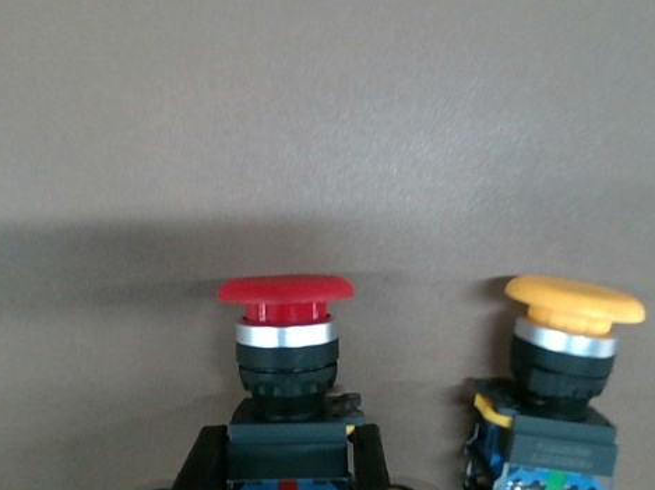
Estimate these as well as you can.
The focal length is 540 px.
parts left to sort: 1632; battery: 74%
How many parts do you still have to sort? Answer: I still have 1632 parts left to sort.
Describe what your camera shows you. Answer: Two mushroom-style push buttons lie on a plain grey-brown surface, one with a red cap and the other with a yellow-orange cap. Each has a silver ring and a black body, with blue parts at the bottom edge of the view. Dark gripper fingers are on either side of the red one.
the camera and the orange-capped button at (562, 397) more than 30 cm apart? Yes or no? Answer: no
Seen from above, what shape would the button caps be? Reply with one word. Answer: Round
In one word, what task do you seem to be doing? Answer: Grasping
